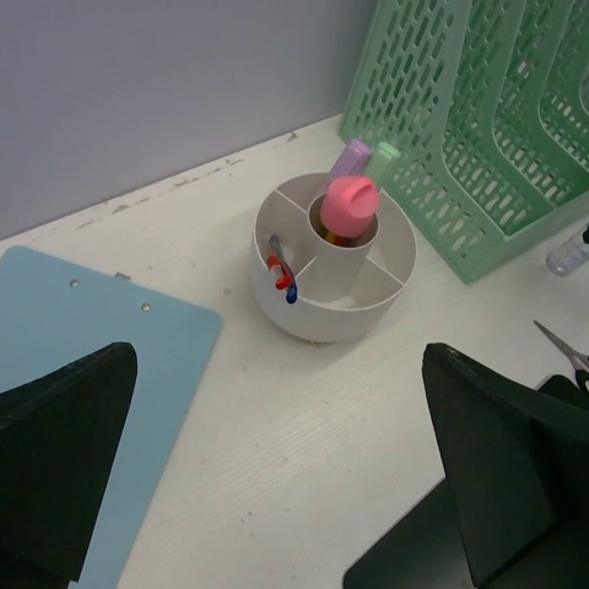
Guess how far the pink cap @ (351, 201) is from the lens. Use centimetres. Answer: 36.4 cm
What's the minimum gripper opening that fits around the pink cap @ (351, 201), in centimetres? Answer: 4.0 cm
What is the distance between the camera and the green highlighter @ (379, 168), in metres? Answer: 0.428 m
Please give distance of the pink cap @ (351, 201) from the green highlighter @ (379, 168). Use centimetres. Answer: 8.3 cm
